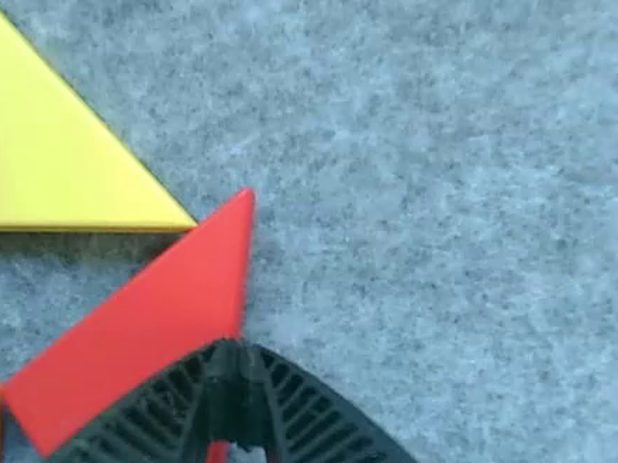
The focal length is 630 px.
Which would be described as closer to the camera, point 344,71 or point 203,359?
point 203,359

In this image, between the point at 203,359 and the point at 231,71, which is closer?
the point at 203,359

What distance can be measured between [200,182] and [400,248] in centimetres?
4.6

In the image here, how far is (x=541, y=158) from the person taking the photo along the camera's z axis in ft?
0.447

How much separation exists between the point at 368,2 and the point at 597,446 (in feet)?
0.343

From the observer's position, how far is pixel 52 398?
0.409 feet

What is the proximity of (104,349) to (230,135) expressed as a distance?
5.3 cm

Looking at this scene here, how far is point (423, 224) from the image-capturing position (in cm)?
13.6

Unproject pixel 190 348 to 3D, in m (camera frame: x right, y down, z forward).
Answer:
(-0.023, 0.023, 0.122)

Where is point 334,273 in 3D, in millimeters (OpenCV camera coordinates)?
(5, 9, 135)

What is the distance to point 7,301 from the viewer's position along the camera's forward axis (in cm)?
13.8

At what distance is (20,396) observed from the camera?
126mm

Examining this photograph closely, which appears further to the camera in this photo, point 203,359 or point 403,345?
point 403,345

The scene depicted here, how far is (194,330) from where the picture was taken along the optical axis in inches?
4.82

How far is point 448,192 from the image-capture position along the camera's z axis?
137mm

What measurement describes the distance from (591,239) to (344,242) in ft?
0.165

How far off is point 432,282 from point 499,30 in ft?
0.187

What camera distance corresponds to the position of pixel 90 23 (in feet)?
0.484

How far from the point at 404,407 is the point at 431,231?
37 mm

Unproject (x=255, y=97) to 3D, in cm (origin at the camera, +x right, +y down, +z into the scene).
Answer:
(-1.2, -3.0, 14.2)

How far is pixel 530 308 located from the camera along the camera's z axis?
0.132 metres
